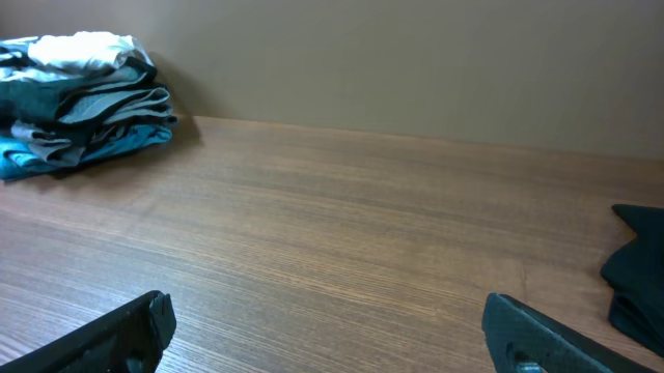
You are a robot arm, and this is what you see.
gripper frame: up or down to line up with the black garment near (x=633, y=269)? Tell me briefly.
Move the gripper down.

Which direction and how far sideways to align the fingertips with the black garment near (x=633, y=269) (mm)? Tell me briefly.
Roughly 282 millimeters right for the black garment near (x=633, y=269).

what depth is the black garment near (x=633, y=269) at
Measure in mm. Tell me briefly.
The black garment near (x=633, y=269) sits about 310 millimeters away.

